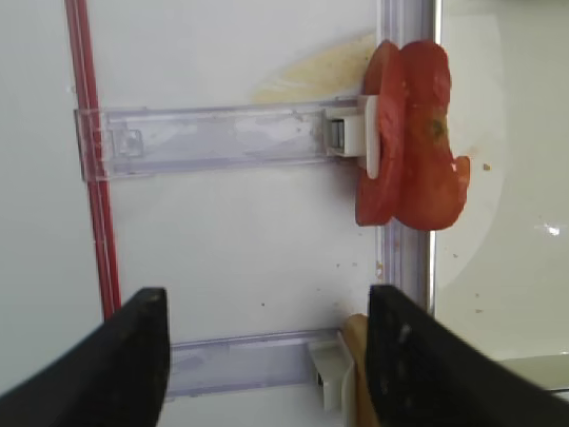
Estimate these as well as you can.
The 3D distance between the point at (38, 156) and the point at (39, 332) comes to 4 inches.
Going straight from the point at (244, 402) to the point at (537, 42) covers 11 inches.
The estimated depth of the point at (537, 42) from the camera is 12 inches.
